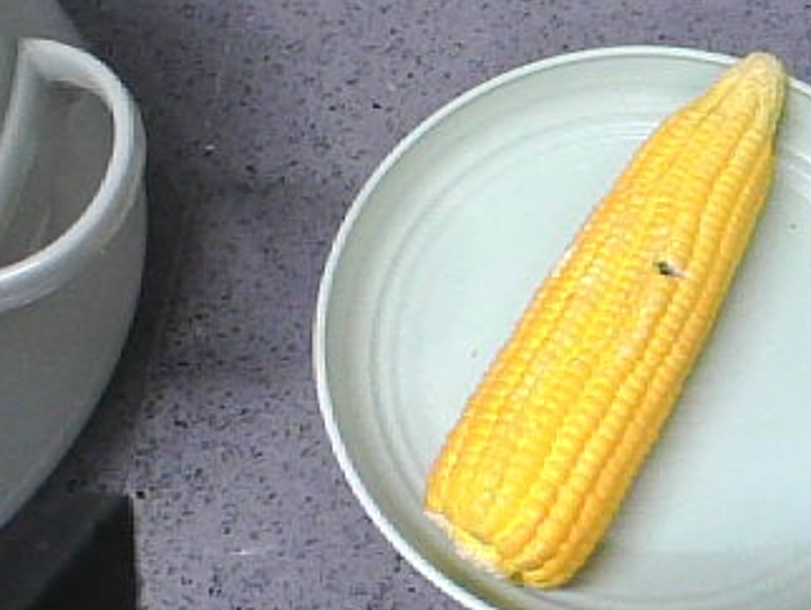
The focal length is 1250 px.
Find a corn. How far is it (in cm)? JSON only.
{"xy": [535, 470], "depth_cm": 32.5}
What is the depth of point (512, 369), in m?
0.340
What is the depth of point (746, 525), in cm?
35.5
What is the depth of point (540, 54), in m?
0.447
